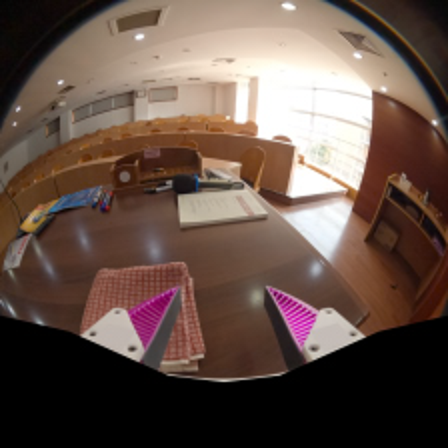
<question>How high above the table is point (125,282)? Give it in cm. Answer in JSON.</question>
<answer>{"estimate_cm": 3.0}</answer>
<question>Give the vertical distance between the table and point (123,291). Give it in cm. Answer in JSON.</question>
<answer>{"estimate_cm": 2.5}</answer>
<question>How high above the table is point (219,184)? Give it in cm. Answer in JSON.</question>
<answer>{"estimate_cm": 2.7}</answer>
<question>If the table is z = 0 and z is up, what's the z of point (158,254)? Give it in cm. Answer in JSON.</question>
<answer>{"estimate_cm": 0.0}</answer>
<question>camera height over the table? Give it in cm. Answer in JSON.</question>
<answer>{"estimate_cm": 27.4}</answer>
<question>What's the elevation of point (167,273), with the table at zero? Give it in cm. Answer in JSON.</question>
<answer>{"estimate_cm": 4.0}</answer>
